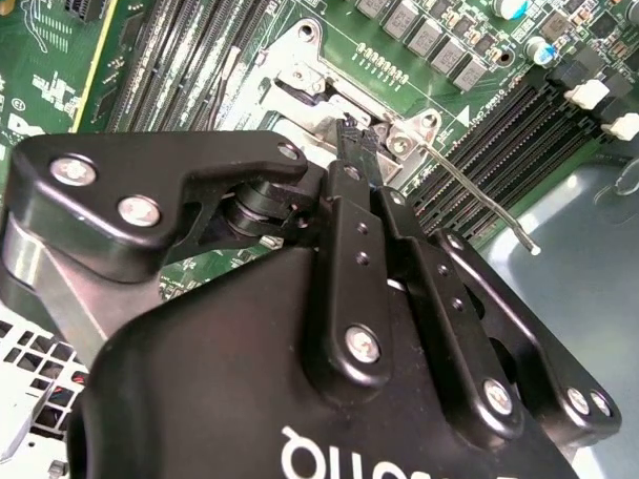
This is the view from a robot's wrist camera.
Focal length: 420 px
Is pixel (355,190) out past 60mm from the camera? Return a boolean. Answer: true
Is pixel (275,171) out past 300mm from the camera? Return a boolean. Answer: false
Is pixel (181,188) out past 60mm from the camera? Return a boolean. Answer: true
